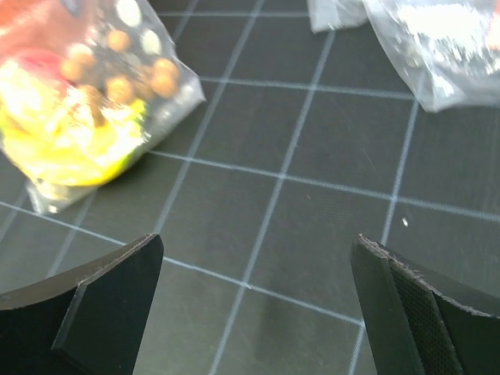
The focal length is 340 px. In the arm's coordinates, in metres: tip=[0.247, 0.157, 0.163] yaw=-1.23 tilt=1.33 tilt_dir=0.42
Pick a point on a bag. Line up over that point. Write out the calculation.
Bag: at (88, 85)
Going straight down, the gripper lands at: (308, 302)
Gap right in the image ≈ -0.190 m
Gap up in the image ≈ 0.197 m
Image right, in the arm's axes = (cos(yaw), sin(yaw)) = (cos(-1.23), sin(-1.23)) = (0.334, -0.942)
Image up, in the arm's axes = (-sin(yaw), cos(yaw)) = (0.942, 0.334)
Move = gap right × image right + gap up × image up = -0.190 × (0.334, -0.942) + 0.197 × (0.942, 0.334) = (0.122, 0.245) m
Goal = tip + move = (0.247, 0.157) + (0.122, 0.245) = (0.369, 0.402) m
Length of the move = √(0.122² + 0.245²) = 0.274 m
Lined up already (within 0.02 m)? 0.274 ≥ 0.02, so no
